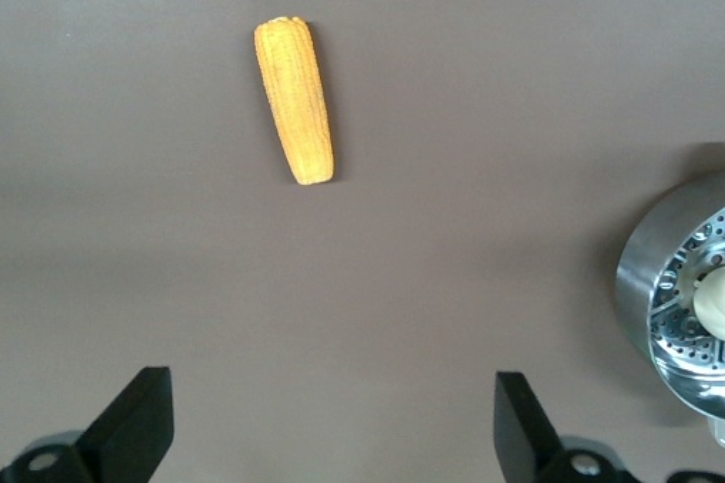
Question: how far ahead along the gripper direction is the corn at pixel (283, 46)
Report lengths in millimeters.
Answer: 340 mm

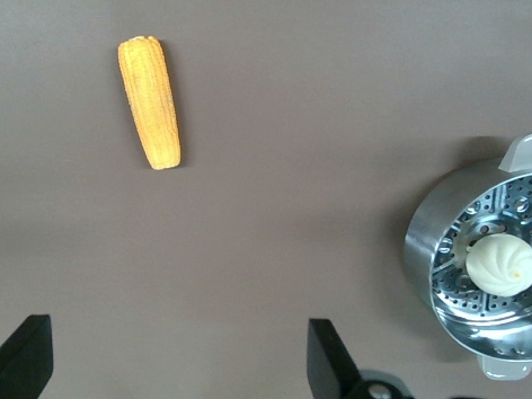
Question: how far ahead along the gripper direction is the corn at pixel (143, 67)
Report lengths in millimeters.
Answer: 340 mm

